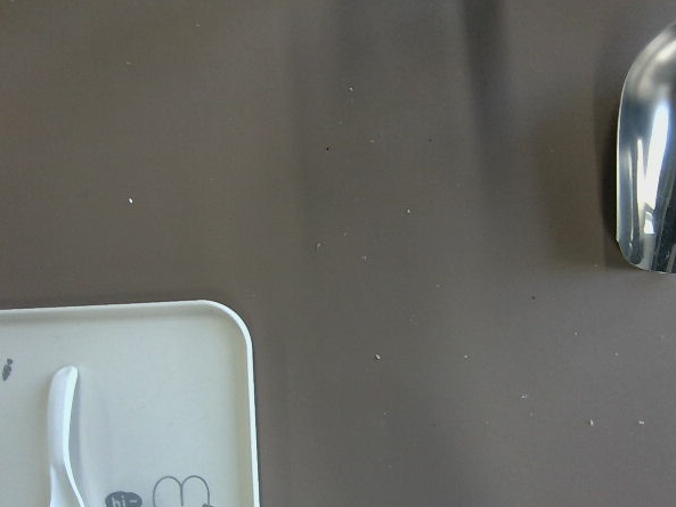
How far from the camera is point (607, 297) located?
326mm

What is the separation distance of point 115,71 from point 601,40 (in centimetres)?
33.9

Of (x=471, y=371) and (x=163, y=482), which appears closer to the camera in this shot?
(x=471, y=371)

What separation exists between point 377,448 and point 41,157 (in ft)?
1.070

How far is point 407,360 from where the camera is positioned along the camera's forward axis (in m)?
0.347

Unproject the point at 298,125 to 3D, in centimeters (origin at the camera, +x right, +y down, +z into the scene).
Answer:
(-2.8, -8.9, 36.7)

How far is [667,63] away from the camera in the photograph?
294 millimetres

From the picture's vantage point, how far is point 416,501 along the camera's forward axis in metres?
0.342

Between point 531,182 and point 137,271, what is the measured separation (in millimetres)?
280

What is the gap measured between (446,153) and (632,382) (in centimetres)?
18.4

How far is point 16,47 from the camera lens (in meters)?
0.411

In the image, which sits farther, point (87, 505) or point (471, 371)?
point (87, 505)

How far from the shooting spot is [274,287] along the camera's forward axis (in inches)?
14.37

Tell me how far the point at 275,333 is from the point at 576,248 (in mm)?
205

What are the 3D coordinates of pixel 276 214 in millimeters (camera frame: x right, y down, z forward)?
(-43, -27, 367)

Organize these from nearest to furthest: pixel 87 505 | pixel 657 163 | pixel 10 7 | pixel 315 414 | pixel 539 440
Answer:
pixel 657 163 < pixel 539 440 < pixel 315 414 < pixel 87 505 < pixel 10 7

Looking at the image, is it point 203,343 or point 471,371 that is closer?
point 471,371

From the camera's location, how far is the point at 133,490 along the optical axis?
1.227 ft

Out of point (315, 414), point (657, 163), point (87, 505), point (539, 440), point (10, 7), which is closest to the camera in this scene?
point (657, 163)

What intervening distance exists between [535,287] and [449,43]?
17.1cm

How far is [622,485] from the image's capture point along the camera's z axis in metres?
0.320

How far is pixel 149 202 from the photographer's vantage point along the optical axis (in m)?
0.385

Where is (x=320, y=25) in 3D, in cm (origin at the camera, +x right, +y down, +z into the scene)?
(-1.2, -15.9, 36.7)
